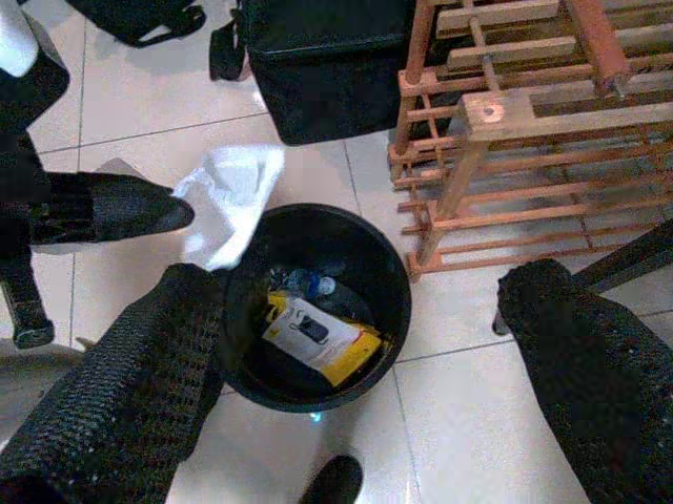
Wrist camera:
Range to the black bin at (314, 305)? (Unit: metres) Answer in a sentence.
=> The distance between the lens and the black bin at (314, 305) is 0.67 metres.
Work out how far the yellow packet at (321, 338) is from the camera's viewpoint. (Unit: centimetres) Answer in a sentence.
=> In this image, the depth of the yellow packet at (321, 338) is roughly 63 centimetres.
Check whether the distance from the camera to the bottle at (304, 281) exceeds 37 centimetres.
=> yes
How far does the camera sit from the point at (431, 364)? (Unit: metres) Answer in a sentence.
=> Measured from the camera, the point at (431, 364) is 0.67 metres away.
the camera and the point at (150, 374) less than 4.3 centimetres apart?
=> no
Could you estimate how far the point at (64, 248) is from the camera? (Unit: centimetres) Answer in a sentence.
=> In camera coordinates, the point at (64, 248) has a depth of 22 centimetres.
